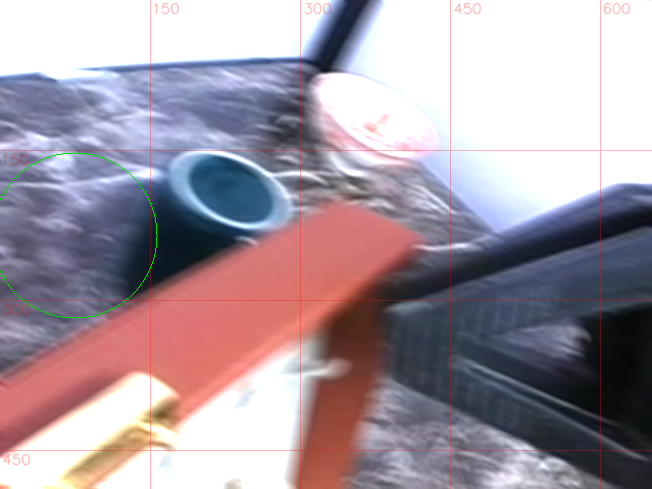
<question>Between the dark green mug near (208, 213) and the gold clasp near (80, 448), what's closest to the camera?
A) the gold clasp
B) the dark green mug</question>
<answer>A)</answer>
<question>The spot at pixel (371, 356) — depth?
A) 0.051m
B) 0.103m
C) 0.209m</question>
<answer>C)</answer>
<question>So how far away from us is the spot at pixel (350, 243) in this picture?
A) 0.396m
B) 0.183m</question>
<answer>B)</answer>
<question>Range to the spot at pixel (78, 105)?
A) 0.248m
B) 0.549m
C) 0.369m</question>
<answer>B)</answer>
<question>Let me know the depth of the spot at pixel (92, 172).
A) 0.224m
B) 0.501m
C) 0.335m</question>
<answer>B)</answer>
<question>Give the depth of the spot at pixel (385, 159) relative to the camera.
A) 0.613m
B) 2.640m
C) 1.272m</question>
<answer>A)</answer>
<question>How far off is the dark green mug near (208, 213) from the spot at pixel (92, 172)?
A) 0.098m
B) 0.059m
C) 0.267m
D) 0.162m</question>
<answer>D)</answer>
